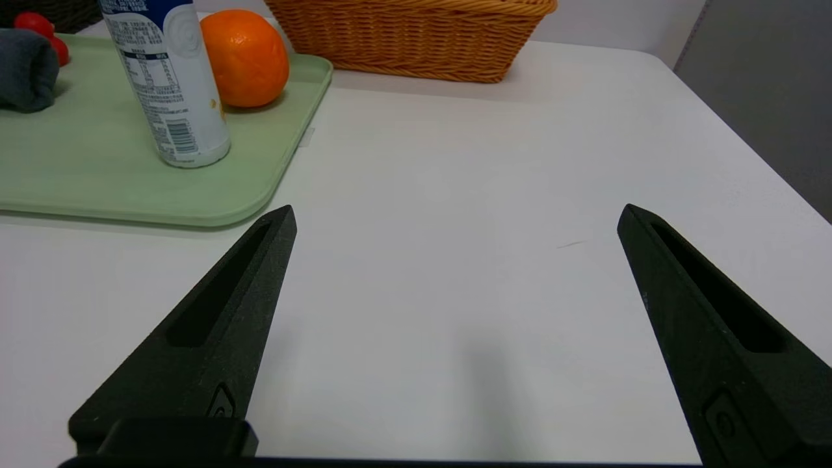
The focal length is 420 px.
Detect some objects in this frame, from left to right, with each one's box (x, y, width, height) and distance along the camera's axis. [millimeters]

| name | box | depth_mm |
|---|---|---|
| green tray | [0, 36, 332, 191] | 308 |
| gray cloth | [0, 29, 59, 83] | 331 |
| red tomato | [14, 12, 40, 26] | 389 |
| red tomato | [49, 36, 21, 30] | 402 |
| white blue can | [98, 0, 132, 167] | 242 |
| orange fruit | [200, 10, 89, 97] | 327 |
| brown wicker basket | [265, 0, 292, 83] | 408 |

